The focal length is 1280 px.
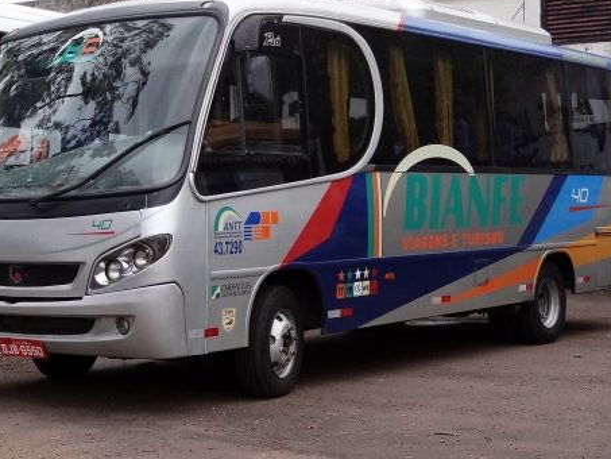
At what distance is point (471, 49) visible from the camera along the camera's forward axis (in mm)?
12251

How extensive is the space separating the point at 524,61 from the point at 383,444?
644 centimetres

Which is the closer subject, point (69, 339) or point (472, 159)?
point (69, 339)

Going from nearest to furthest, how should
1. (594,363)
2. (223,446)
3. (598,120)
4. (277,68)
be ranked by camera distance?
1. (223,446)
2. (277,68)
3. (594,363)
4. (598,120)

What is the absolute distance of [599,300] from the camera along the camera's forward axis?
19475 millimetres

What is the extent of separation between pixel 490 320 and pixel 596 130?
250cm

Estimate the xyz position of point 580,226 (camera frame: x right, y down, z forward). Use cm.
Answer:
(297, -4, 1386)

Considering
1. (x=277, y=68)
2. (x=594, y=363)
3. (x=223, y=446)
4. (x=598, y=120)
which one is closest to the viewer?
(x=223, y=446)

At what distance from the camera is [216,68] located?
349 inches

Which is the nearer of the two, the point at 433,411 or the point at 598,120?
the point at 433,411

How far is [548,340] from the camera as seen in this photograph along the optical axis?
13440mm

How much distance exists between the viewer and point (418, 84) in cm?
1123

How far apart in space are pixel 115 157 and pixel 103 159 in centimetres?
9

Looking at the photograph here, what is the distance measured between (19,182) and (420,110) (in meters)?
3.86

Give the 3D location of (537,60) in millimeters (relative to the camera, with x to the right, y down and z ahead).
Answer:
(2434, -1776, 13424)

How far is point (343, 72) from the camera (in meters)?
10.2

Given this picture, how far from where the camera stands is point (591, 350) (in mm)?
12878

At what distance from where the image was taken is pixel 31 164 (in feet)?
29.4

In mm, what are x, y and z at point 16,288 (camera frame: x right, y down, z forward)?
(-1971, 401, 8698)

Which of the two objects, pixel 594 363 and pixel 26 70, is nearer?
pixel 26 70

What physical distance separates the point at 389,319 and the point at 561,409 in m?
2.05

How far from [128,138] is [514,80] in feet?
17.9

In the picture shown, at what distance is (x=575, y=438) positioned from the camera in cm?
803
